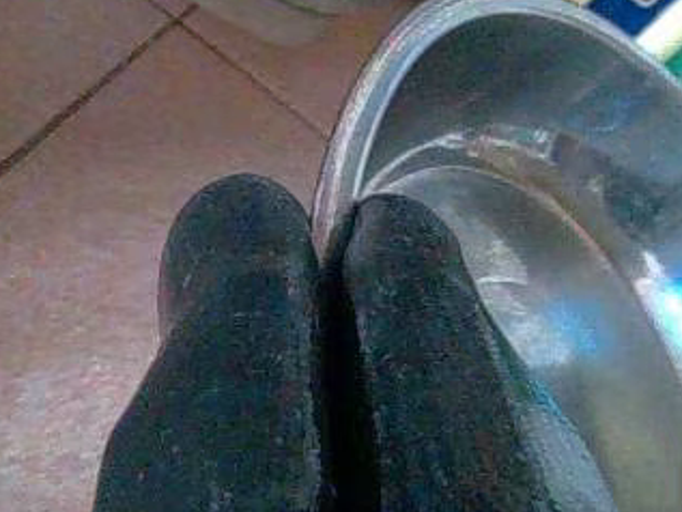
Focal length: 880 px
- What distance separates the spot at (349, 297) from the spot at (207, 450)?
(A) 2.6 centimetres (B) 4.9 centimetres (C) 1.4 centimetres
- (A) 2.6 centimetres
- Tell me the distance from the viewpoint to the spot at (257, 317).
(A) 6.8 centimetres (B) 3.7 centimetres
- (A) 6.8 centimetres
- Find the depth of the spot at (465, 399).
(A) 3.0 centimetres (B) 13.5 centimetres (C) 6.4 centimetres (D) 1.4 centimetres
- (C) 6.4 centimetres
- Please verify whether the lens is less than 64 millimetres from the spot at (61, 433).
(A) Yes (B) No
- (B) No
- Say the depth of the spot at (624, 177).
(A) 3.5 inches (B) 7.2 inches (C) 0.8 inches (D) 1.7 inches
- (B) 7.2 inches
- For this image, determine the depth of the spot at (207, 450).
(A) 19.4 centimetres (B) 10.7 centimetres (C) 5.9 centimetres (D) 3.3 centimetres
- (C) 5.9 centimetres
